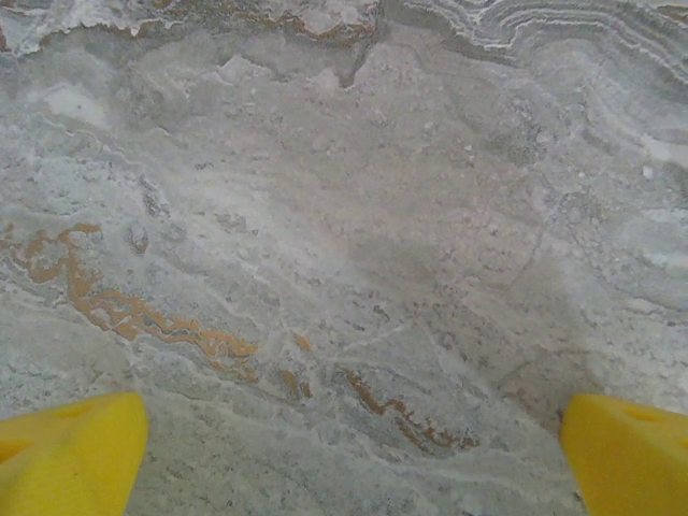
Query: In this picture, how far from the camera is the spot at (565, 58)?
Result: 9.9cm
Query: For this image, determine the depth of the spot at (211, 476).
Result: 9.8cm
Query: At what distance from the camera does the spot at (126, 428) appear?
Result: 8.6cm
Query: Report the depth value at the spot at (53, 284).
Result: 10.3cm
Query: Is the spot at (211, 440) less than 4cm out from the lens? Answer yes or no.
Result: no
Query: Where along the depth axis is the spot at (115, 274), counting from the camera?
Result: 10.2cm
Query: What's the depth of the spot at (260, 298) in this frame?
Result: 10.0cm
